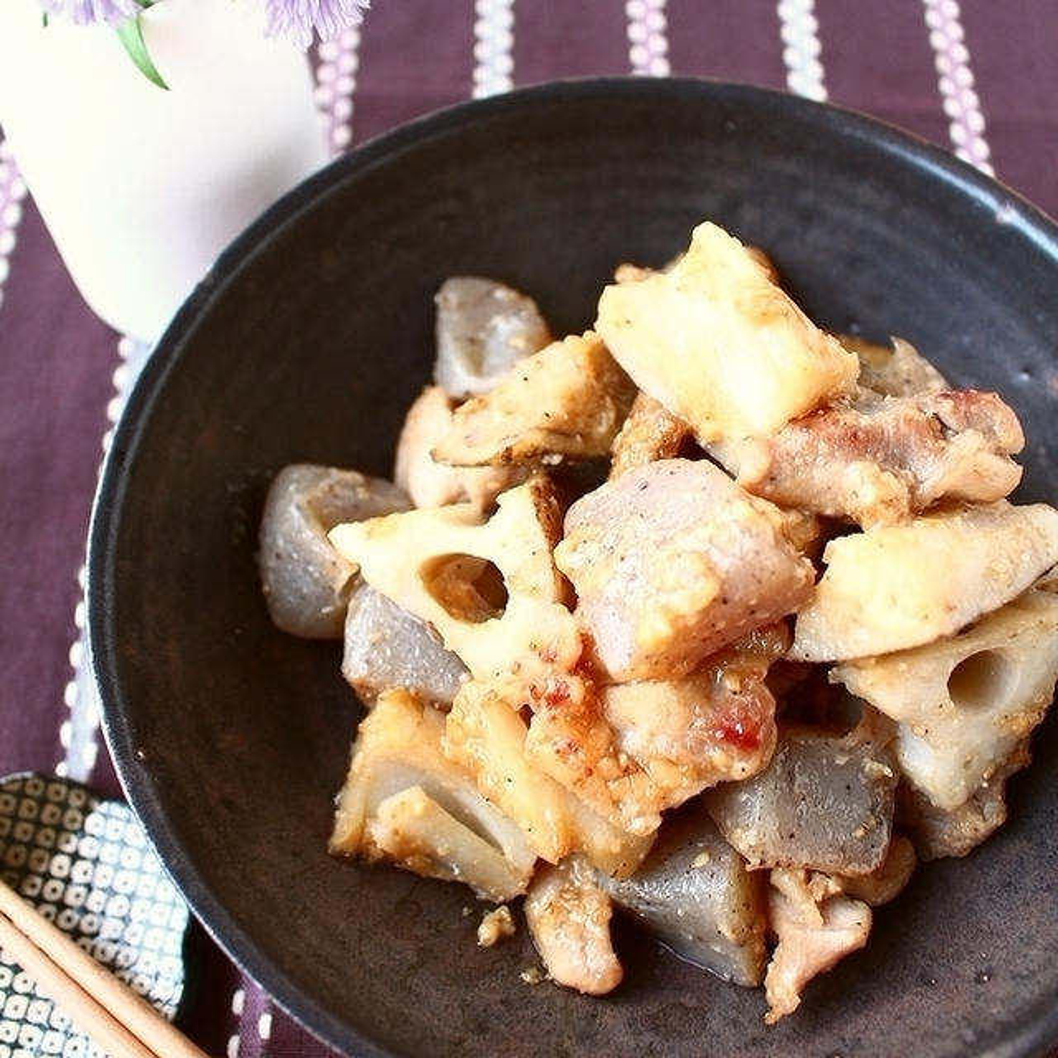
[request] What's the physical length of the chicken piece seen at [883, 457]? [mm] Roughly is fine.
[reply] 46
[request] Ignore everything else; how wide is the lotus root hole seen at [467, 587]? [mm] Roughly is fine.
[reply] 11
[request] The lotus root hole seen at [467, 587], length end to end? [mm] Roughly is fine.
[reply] 15
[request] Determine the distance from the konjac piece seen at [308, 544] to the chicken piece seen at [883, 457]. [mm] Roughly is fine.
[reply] 104
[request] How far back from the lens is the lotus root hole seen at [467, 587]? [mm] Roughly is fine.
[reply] 360
